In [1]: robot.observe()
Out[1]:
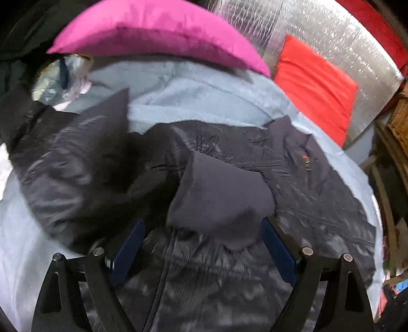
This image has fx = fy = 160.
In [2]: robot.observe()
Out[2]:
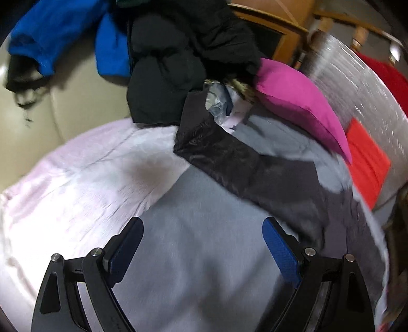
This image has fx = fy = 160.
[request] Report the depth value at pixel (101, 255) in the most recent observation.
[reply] Around 60 millimeters.
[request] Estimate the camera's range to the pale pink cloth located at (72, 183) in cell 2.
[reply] Around 180 millimeters.
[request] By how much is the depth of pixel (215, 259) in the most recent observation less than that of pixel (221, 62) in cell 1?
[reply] 74 millimeters.
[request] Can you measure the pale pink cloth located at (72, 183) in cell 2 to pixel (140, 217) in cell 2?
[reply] Around 123 millimeters.
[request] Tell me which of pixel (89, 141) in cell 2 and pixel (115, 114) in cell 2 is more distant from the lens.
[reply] Pixel (115, 114) in cell 2.
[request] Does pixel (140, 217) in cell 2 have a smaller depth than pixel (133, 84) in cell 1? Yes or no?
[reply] Yes.
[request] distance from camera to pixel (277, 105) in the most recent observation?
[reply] Around 314 millimeters.
